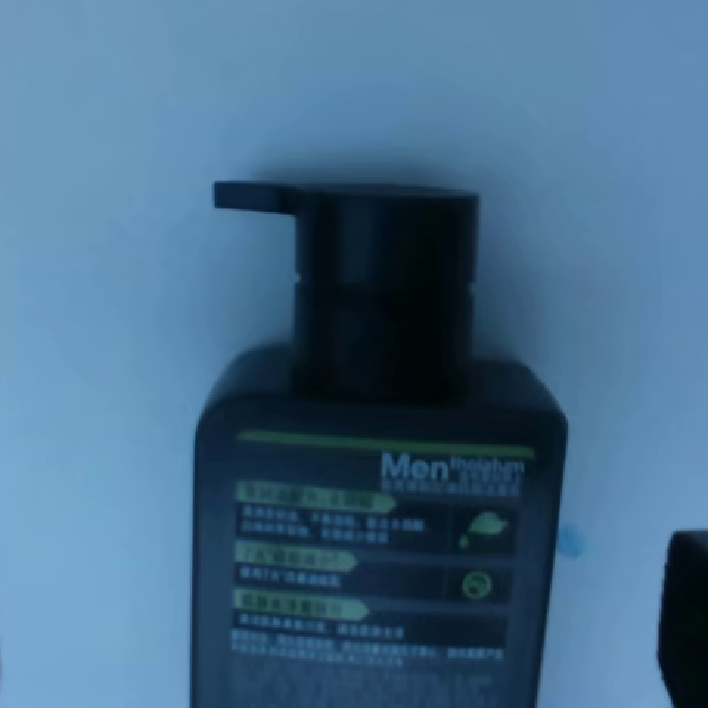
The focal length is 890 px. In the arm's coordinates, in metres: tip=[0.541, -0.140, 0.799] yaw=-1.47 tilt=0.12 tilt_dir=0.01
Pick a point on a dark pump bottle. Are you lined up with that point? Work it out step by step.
Dark pump bottle: at (381, 468)
Going straight down, the gripper lands at: (320, 491)
Gap right in the picture: about 0.010 m
Gap up in the picture: about 0.004 m
Picture right, in the arm's axes = (cos(yaw), sin(yaw)) = (cos(-1.47), sin(-1.47)) = (0.101, -0.995)
Picture up, in the arm's axes = (-sin(yaw), cos(yaw)) = (0.995, 0.101)
Move = gap right * picture right + gap up * picture up = 0.010 * (0.101, -0.995) + 0.004 * (0.995, 0.101) = (0.005, -0.010) m
Goal = tip + move = (0.541, -0.140) + (0.005, -0.010) = (0.546, -0.150) m
Distance to move = sqrt(0.005^2 + (-0.010)^2) = 0.011 m
Lined up (within 0.02 m)? 0.011 < 0.02, so yes
